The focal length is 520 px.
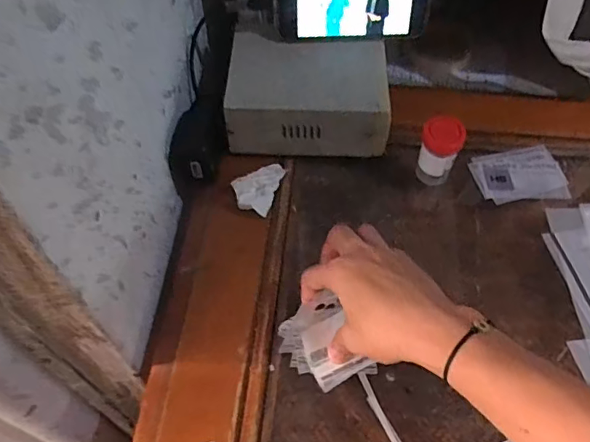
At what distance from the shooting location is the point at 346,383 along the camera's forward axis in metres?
0.456

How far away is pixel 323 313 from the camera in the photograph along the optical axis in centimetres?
44.8

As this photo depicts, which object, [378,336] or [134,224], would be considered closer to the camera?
[378,336]

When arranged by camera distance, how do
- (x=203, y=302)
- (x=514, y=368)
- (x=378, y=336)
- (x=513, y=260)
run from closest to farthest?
1. (x=514, y=368)
2. (x=378, y=336)
3. (x=203, y=302)
4. (x=513, y=260)

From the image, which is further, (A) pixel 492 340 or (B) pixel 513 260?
(B) pixel 513 260

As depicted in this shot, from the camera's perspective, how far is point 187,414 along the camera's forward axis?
437mm

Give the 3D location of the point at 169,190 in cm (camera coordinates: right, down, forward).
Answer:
(-13.0, -3.2, 54.6)

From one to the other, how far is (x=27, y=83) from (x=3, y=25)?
32 millimetres

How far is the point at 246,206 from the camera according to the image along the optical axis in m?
0.534

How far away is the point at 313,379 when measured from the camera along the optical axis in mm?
458

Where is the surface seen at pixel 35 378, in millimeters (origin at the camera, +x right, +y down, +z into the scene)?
(-196, 119, 406)

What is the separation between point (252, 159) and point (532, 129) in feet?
1.125

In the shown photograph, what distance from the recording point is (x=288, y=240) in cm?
53.7

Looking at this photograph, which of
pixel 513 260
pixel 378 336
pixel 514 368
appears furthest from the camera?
pixel 513 260

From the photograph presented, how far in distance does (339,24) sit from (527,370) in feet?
1.338

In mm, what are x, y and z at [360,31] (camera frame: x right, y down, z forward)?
(72, -208, 571)

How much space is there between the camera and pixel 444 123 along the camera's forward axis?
0.522m

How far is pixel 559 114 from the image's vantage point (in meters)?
0.629

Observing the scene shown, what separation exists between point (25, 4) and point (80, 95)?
0.238ft

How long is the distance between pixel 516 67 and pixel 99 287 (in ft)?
1.959

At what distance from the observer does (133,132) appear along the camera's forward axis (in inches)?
17.02

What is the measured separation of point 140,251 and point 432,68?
45.7 cm

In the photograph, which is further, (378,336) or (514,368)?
(378,336)
